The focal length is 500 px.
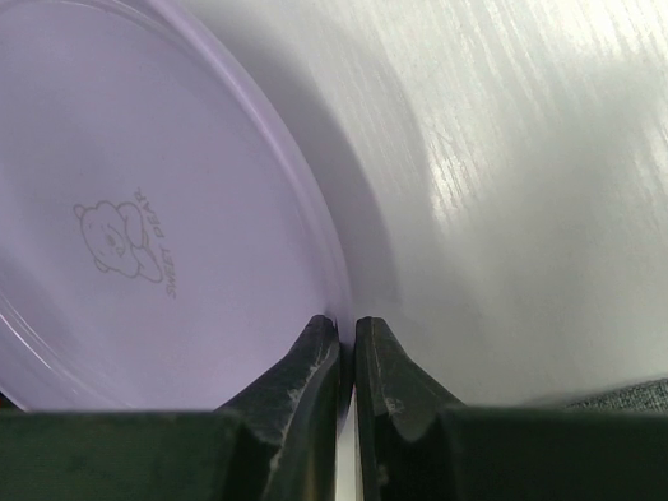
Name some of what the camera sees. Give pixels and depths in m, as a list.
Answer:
- purple plate (119, 216): 0.179 m

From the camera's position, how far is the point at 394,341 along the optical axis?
0.115m

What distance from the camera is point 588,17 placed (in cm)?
11.3

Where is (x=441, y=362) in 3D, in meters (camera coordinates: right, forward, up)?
(0.033, 0.153, -0.035)

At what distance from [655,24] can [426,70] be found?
5.3 cm

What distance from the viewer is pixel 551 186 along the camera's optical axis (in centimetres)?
12.6

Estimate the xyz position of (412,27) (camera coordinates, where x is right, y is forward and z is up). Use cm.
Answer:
(2.1, 13.0, 5.8)

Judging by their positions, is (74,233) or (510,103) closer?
(510,103)

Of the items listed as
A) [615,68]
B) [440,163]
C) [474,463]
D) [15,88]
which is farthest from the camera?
[15,88]

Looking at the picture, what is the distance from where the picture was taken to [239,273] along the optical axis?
0.166 meters

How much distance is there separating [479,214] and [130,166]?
112 millimetres

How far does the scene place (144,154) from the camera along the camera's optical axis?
16.1 cm

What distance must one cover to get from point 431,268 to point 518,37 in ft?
0.212

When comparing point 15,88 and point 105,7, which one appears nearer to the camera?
point 105,7

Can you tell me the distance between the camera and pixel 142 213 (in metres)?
0.174

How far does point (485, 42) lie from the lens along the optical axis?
12.4 cm

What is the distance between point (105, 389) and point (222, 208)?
12.0 cm

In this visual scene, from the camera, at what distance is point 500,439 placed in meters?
0.031
